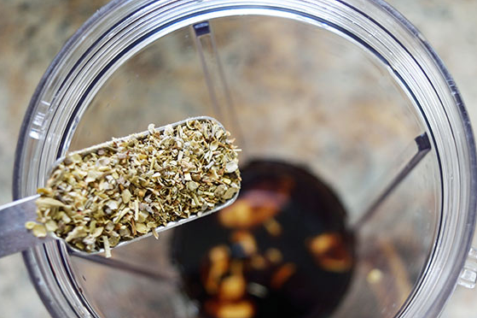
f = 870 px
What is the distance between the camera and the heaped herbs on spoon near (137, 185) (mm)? 205 mm from the camera.
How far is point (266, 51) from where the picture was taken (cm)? The depth is 25.6 cm.
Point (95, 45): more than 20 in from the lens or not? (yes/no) No
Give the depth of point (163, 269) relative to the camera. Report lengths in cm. The camera is 25.6 cm from point (163, 269).
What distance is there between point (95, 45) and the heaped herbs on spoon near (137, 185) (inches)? Looks like 1.5 in.
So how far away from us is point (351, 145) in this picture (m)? Close to 0.261 m.
